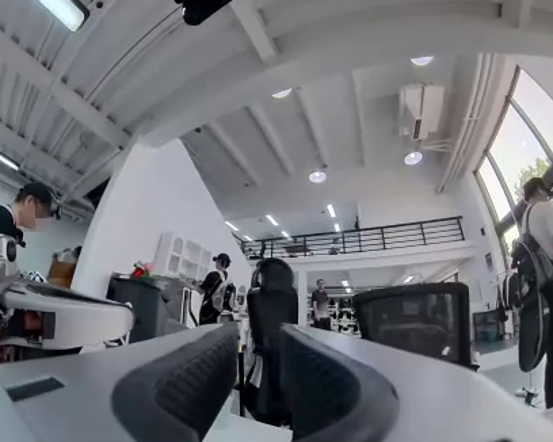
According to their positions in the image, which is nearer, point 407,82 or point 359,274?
point 407,82

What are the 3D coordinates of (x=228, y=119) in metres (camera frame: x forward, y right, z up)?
(4.886, -1.214, 2.617)

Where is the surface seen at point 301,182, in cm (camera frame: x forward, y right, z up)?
(677.2, 84.2, 129.1)

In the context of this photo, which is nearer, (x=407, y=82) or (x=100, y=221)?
(x=100, y=221)

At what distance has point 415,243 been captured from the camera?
202.49 inches

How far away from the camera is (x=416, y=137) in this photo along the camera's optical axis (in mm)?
4110

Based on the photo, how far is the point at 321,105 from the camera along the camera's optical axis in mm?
4605

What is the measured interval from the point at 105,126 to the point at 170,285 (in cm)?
187.7

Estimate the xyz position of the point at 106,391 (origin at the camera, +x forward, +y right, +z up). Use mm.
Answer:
(29, -39, -40)

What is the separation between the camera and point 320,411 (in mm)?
67

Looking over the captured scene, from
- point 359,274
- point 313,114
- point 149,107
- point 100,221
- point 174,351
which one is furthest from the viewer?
point 359,274

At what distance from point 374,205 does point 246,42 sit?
5.677 meters

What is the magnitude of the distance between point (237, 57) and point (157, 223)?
2.326 m

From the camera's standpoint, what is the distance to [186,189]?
10.731ft

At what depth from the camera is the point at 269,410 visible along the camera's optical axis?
2.357ft

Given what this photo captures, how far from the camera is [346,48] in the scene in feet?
3.389

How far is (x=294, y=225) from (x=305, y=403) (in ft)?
22.285

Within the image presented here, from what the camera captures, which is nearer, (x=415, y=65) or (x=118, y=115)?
(x=118, y=115)

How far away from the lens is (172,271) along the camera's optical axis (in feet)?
8.543

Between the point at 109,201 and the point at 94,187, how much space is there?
186.7cm

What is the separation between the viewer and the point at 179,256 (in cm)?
277.4

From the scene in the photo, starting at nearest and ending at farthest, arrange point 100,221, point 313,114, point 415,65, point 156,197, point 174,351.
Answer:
point 174,351 < point 100,221 < point 156,197 < point 415,65 < point 313,114

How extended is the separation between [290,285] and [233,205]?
6845 mm
